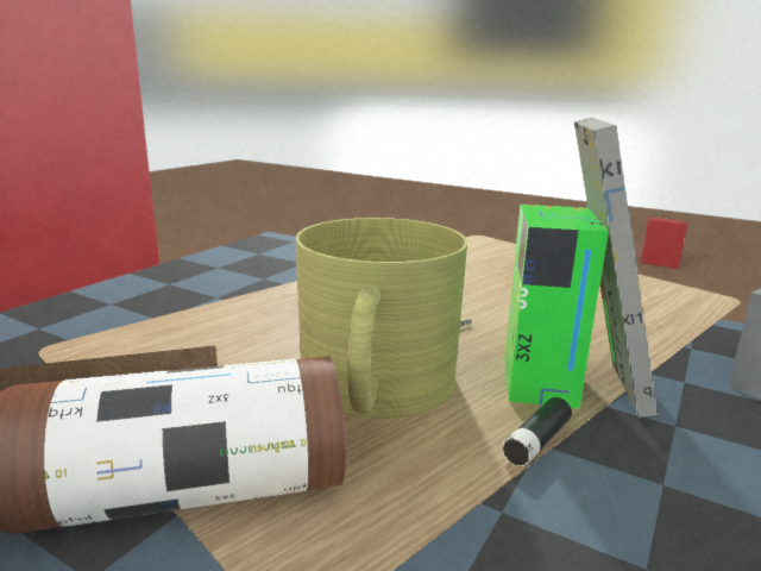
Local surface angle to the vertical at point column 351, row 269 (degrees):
1°
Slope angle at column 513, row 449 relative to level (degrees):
90°
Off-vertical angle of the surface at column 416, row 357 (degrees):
1°
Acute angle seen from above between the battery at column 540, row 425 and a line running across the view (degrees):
51°
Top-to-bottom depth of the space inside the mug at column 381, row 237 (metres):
0.085 m
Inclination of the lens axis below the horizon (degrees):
20°
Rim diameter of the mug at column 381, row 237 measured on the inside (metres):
0.091 m
